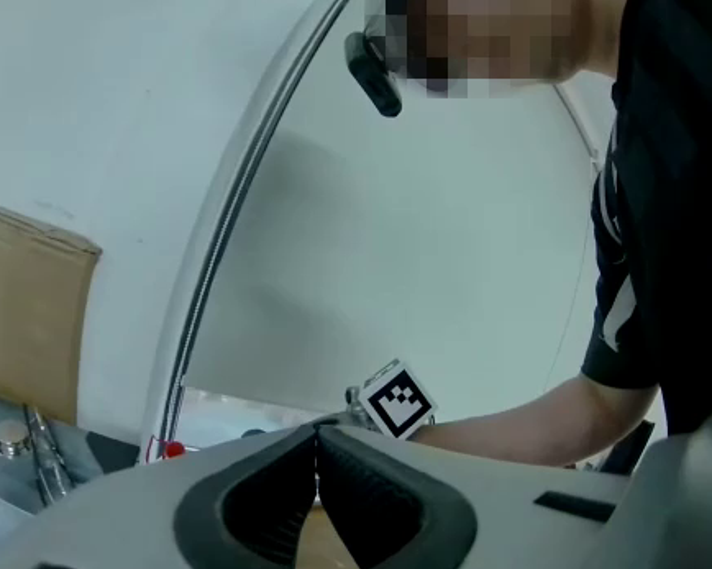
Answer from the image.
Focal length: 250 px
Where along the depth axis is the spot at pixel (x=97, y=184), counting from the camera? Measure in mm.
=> 164
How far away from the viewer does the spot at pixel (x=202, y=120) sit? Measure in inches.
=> 8.3
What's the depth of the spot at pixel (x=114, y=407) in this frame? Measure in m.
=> 0.185
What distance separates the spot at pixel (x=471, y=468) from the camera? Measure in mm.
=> 68
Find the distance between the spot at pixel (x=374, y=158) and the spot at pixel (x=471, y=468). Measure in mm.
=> 606
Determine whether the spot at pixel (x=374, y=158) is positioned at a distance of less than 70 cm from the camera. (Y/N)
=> Y
